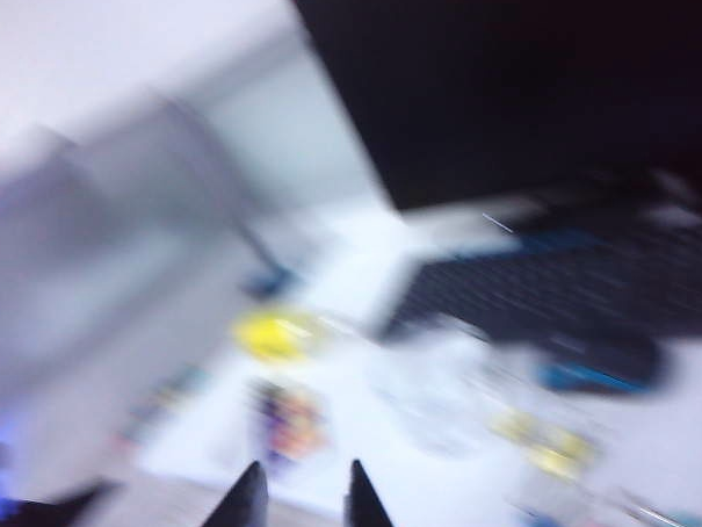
camera depth of the spot at [236, 217]: 107.2 centimetres.
distance camera to the spot at [118, 469]: 66.2 centimetres.
range the spot at [335, 78] to the spot at [321, 432]: 38.8 centimetres.
the spot at [335, 78] distance from lens: 60.7 centimetres.
